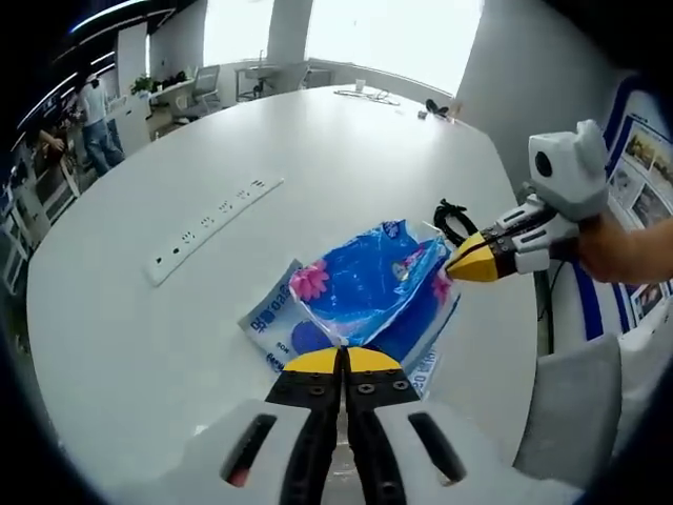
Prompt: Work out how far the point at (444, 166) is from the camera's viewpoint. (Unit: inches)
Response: 23 in

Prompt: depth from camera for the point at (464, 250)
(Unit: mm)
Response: 184 mm

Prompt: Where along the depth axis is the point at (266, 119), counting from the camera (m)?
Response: 0.64 m

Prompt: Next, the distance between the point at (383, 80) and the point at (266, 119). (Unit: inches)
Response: 73 in

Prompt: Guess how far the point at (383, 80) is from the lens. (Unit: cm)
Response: 177 cm

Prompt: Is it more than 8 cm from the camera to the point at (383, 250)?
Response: Yes

